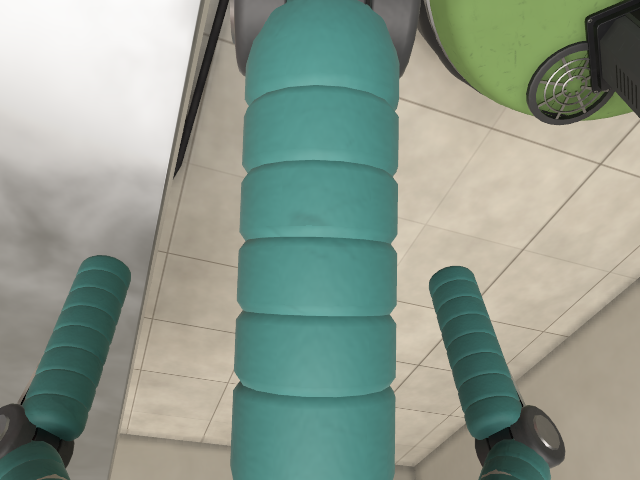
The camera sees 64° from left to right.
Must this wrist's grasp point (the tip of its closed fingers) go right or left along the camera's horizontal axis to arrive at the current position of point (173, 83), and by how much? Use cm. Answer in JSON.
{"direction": "left", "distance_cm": 5.2}

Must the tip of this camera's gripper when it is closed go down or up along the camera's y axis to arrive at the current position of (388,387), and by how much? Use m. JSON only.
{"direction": "down", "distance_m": 0.024}

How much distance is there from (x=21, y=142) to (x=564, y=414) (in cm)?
178.0

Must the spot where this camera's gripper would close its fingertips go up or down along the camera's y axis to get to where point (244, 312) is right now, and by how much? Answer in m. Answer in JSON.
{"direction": "down", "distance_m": 0.017}

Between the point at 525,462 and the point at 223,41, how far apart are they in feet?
3.173

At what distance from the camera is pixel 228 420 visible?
2005 millimetres

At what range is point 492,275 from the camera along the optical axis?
1.453m

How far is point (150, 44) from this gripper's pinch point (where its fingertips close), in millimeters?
108

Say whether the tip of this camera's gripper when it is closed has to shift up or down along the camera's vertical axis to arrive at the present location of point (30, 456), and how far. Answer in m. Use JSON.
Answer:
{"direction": "down", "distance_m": 0.055}

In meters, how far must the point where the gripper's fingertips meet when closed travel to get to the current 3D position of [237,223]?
1.162

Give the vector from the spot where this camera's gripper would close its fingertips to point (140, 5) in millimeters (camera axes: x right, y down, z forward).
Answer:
(-57, -74, 55)

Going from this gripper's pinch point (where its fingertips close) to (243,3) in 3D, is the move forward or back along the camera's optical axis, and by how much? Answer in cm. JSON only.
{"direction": "back", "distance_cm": 8.8}

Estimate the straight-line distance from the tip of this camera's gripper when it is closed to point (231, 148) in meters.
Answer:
1.023

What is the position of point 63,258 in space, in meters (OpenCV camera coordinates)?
(-0.138, 0.010, 0.275)

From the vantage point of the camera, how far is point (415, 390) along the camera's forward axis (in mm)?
1896

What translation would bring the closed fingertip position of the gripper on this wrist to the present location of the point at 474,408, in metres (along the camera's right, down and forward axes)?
(0.044, 0.051, -0.009)

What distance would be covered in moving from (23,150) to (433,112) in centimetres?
95.4

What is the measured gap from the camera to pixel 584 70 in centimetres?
76.3

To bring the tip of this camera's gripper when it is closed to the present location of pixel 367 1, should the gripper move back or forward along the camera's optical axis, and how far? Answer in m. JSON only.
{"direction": "back", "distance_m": 0.087}

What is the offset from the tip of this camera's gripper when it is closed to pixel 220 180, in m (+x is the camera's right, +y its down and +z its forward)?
(-0.222, -0.126, 1.049)
